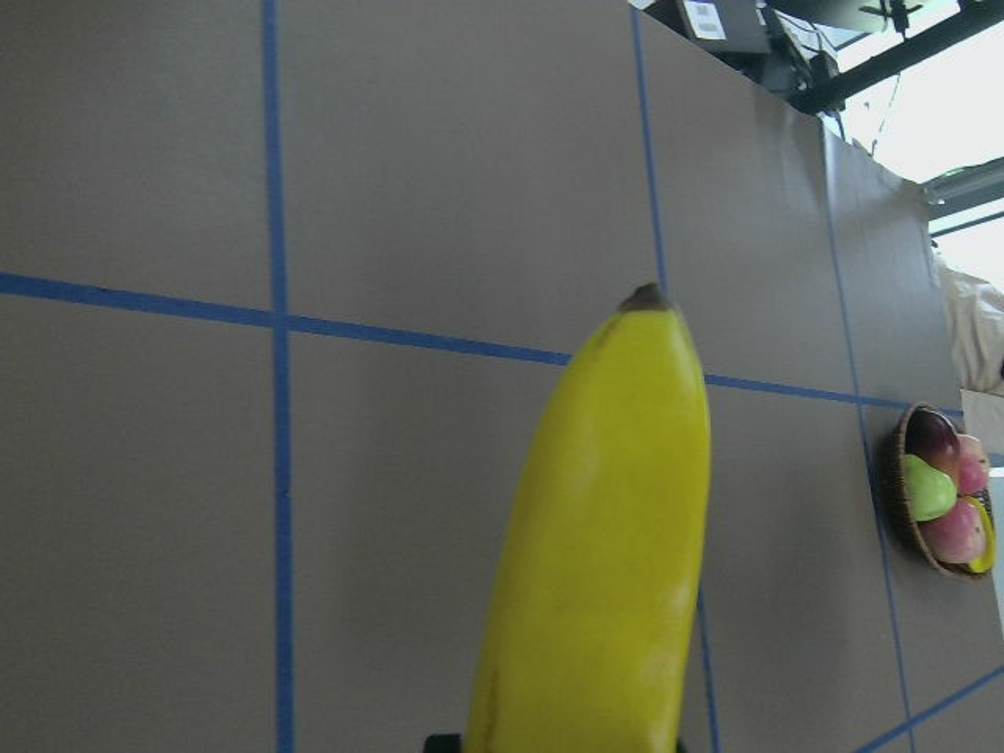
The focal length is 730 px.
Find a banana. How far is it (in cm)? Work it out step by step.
Location: (593, 595)
Endpoints: (512, 511), (703, 539)
Apparent size = √((703 - 512)² + (539 - 511)²) = 193 px
Physical size ≈ 4.0 cm
Distance from the camera = focal length · physical size / apparent size = 730 · 4.0 / 193 = 15.1 cm
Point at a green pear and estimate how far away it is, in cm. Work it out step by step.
Location: (929, 487)
Endpoints: (928, 464), (934, 519)
Apparent size = √((934 - 928)² + (519 - 464)²) = 55 px
Physical size ≈ 6.9 cm
Distance from the camera = focal length · physical size / apparent size = 730 · 6.9 / 55 = 91.6 cm
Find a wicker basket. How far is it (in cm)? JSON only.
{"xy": [904, 524], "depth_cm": 93.2}
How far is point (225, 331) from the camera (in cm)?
42.0
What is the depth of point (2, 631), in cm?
32.8
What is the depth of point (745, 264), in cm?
82.6
